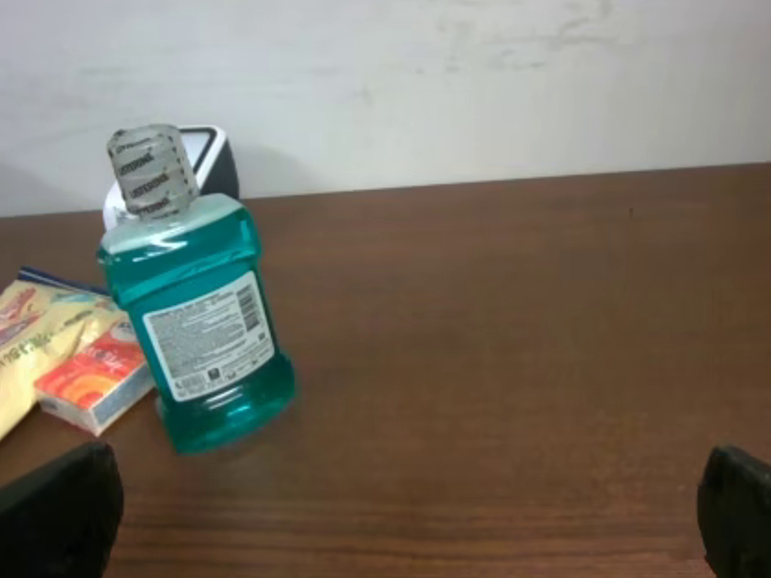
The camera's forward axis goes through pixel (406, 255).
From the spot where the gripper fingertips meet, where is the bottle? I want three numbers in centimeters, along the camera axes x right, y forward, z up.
(-10.7, 18.4, 3.4)

